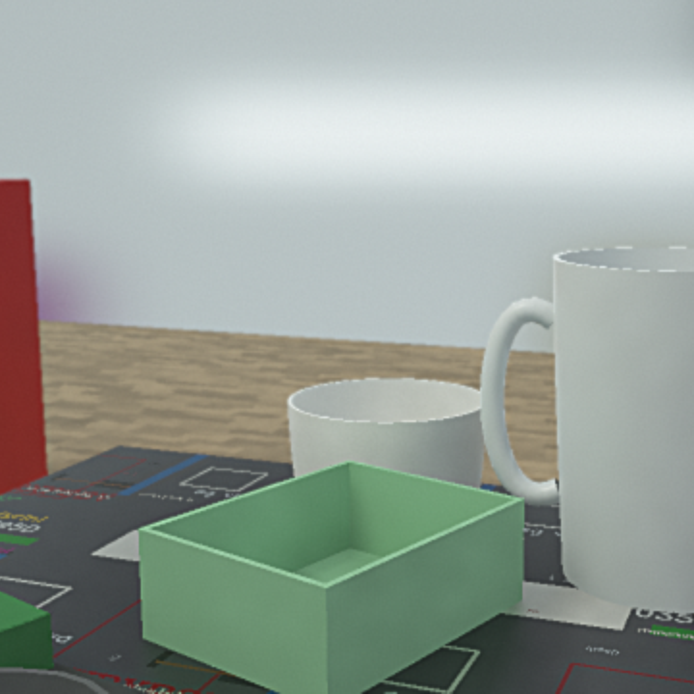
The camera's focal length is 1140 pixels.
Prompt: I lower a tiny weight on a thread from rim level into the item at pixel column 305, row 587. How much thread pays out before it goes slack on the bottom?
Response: 38mm

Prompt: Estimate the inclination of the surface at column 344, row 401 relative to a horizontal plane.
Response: 87°

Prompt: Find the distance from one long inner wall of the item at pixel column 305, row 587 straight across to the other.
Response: 84mm

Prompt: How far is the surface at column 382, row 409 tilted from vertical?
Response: 4°

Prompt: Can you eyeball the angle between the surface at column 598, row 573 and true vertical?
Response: 4°

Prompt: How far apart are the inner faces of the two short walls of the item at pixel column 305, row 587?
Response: 107mm

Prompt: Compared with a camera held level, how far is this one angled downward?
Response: 10°

